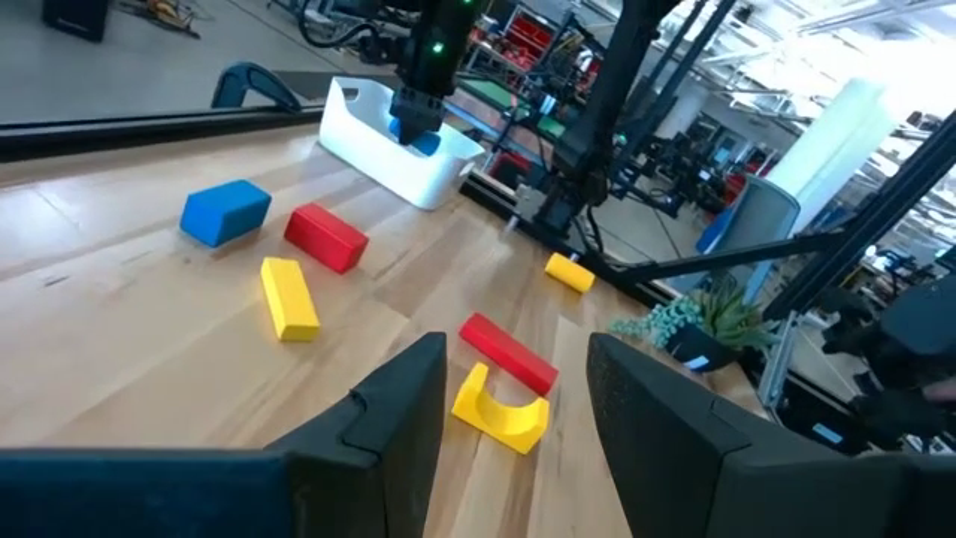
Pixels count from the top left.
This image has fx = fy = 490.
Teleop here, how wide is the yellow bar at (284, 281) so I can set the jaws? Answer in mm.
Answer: 27 mm.
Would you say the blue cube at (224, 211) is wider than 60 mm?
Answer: No.
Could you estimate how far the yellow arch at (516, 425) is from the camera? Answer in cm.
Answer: 34.2 cm.
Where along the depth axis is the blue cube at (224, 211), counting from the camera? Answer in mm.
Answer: 346 mm.
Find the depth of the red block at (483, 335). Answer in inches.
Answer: 16.4 in.
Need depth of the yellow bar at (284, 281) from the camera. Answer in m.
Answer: 0.341 m.
